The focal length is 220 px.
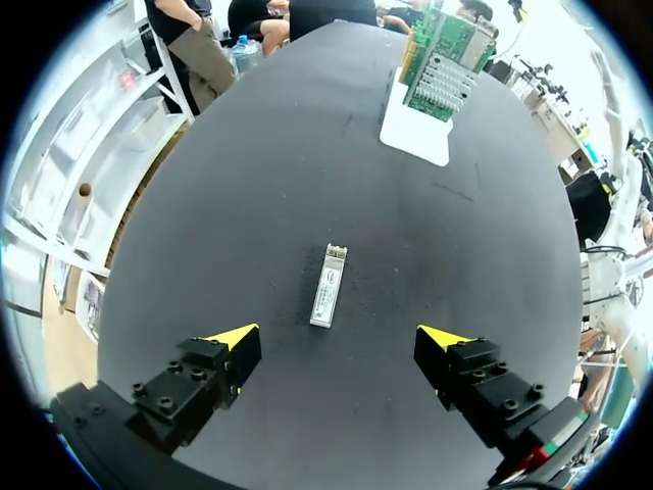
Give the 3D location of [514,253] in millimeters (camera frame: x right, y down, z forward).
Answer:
(201, 4, 182)

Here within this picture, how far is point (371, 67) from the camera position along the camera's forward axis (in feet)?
0.863

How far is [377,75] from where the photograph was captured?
0.834 ft

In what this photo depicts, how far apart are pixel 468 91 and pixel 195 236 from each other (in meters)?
0.277

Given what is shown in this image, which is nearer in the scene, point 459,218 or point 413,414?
point 413,414

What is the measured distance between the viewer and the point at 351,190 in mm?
176

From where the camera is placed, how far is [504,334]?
0.152m

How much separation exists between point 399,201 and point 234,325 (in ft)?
0.543

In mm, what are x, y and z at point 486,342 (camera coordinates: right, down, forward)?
(63, 39, 68)

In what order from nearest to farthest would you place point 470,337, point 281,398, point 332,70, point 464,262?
point 281,398 < point 470,337 < point 464,262 < point 332,70

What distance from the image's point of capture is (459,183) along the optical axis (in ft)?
0.650

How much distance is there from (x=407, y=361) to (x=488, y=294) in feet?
0.334

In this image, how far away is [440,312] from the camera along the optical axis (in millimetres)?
154

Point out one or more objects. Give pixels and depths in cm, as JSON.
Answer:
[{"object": "module", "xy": [329, 284], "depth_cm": 14.3}]

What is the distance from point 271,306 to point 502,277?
0.711ft

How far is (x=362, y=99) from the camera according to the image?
0.731 feet

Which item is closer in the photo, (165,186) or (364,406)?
(364,406)

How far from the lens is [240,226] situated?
155mm
